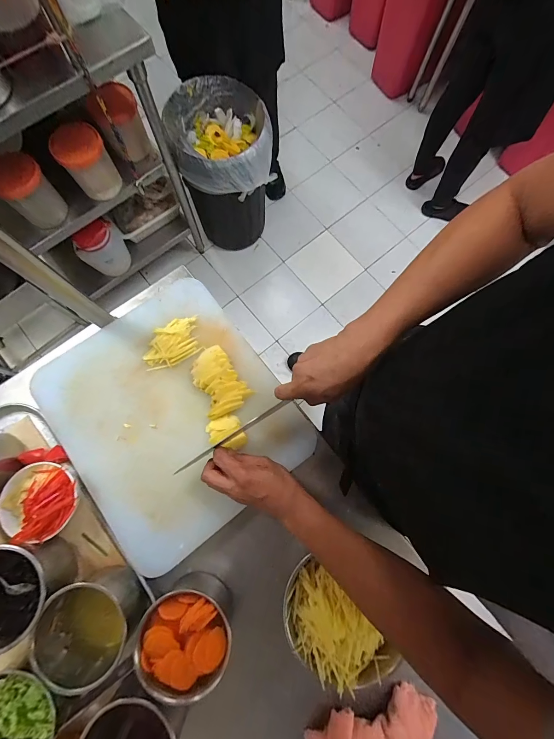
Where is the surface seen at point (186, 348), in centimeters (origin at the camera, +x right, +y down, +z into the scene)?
(-15.9, -3.8, 53.9)

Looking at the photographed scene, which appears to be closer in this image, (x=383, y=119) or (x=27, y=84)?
(x=27, y=84)

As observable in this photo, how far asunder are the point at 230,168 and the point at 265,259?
0.630m

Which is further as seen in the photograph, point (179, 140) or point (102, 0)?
point (179, 140)

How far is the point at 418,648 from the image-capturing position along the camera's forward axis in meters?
0.318

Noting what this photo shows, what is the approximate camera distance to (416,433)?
441 mm

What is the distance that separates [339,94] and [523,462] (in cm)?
235.7

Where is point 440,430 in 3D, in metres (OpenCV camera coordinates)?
(0.227, 0.085, 0.429)

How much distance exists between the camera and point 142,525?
47.4 cm

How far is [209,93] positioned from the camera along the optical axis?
114.0 cm

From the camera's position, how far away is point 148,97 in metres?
0.876

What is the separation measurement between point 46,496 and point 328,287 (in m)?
1.624

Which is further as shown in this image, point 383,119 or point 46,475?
point 383,119

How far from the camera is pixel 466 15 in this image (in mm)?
1403

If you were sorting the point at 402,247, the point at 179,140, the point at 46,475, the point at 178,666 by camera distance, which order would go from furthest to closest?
the point at 402,247 > the point at 179,140 > the point at 46,475 > the point at 178,666

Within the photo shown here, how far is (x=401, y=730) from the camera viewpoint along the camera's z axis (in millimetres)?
422

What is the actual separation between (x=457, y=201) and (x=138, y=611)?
211.7 centimetres

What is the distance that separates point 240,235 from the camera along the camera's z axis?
158.8 cm

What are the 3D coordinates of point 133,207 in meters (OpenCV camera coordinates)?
(-0.584, -0.661, 1.253)

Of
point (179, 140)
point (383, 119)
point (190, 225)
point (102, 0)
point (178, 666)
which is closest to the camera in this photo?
point (178, 666)

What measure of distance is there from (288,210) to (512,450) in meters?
1.600

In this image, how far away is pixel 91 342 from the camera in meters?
0.542

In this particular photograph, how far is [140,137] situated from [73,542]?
3.999 ft
